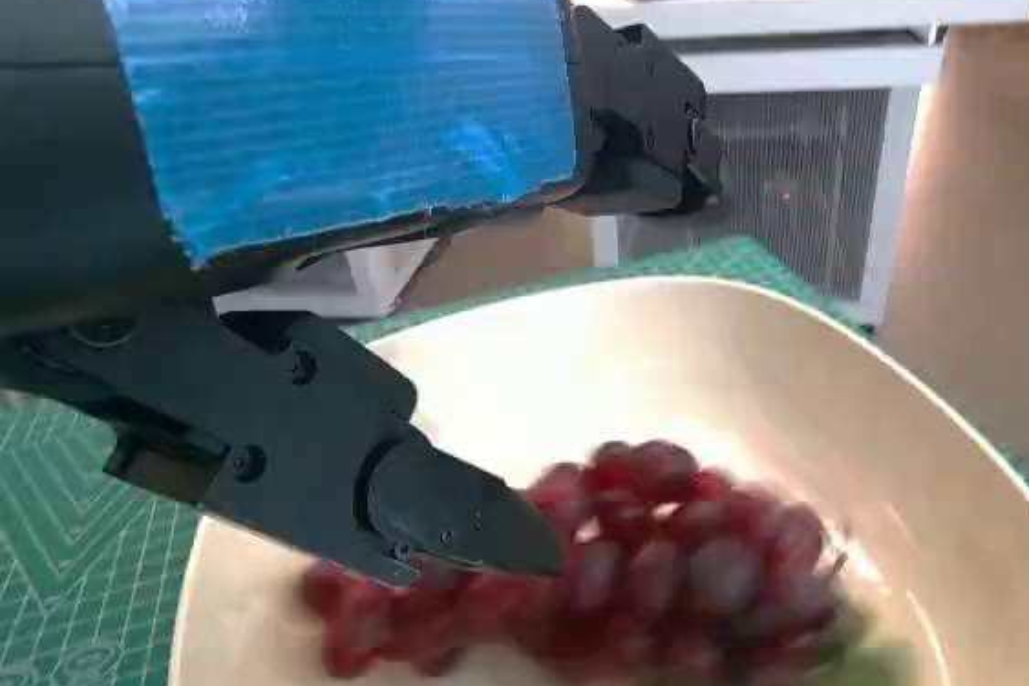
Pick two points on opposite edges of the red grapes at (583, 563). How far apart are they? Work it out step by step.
Actual size ≈ 6.5 cm
Edge pixels: (576, 685), (590, 457)
Size in the image = √((590 − 576)² + (685 − 457)²) = 228 px
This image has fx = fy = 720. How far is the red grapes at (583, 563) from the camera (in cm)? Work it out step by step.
Depth = focal length × actual size / size in the image = 720 × 6.5 / 228 = 20.5 cm
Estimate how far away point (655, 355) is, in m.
0.307
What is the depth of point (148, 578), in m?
0.262
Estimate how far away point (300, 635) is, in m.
0.208
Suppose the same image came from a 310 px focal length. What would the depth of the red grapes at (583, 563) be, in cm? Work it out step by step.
Depth = focal length × actual size / size in the image = 310 × 6.5 / 228 = 8.8 cm
